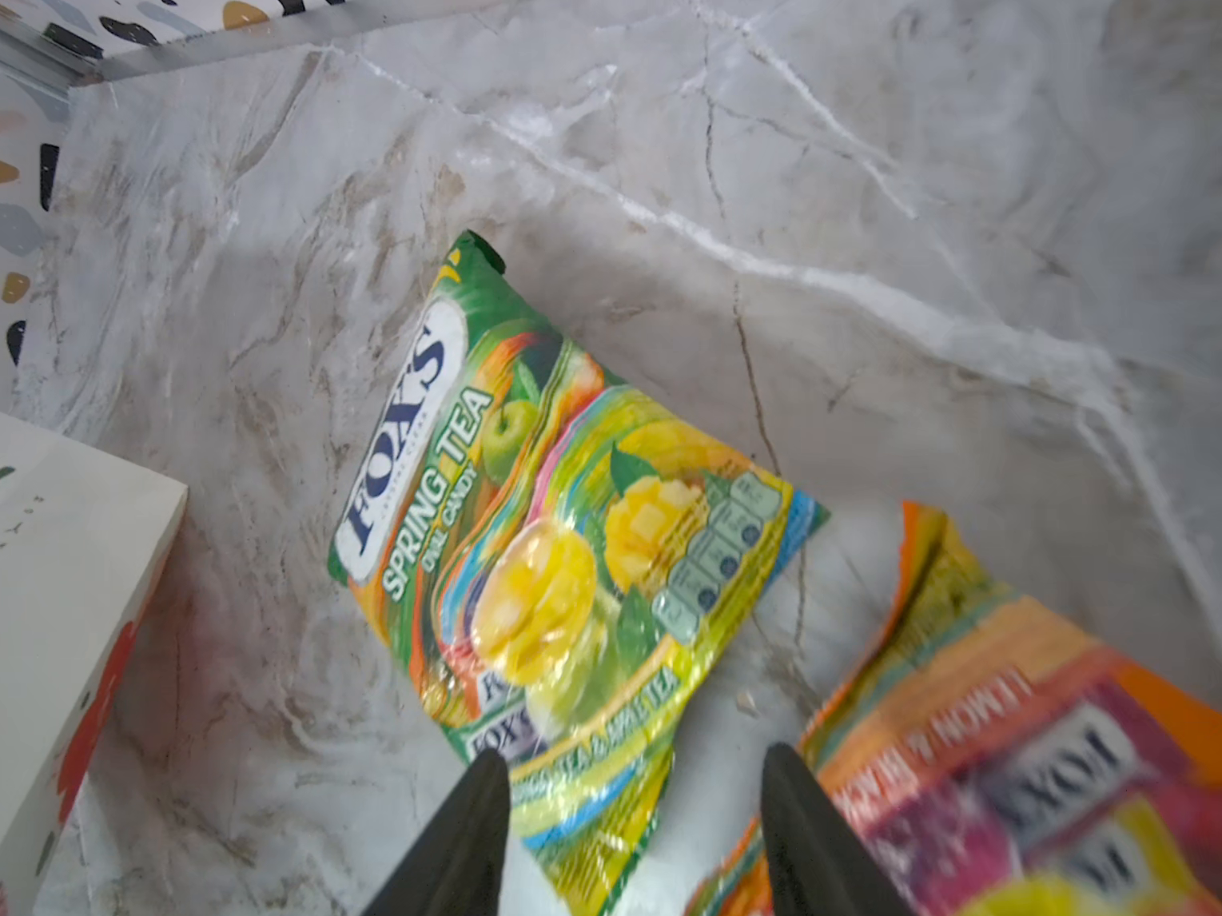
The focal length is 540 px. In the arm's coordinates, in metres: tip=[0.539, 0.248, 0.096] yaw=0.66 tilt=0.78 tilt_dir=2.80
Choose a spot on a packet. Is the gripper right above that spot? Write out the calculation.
Packet: pixel (559, 550)
Going straight down, the gripper lands at: (743, 692)
Gap right in the image: about -0.040 m
Gap up in the image: about 0.038 m
Image right, in the arm's axes = (cos(yaw), sin(yaw)) = (cos(0.66), sin(0.66)) = (0.790, 0.613)
Image up, in the arm's axes = (-sin(yaw), cos(yaw)) = (-0.613, 0.790)
Move = gap right * image right + gap up * image up = -0.040 * (0.790, 0.613) + 0.038 * (-0.613, 0.790) = (-0.055, 0.006) m
New position = tip + move = (0.539, 0.248) + (-0.055, 0.006) = (0.484, 0.254) m
Length of the move = sqrt((-0.055)^2 + 0.006^2) = 0.055 m
Lined up (within 0.02 m)? 0.055 >= 0.02, so no
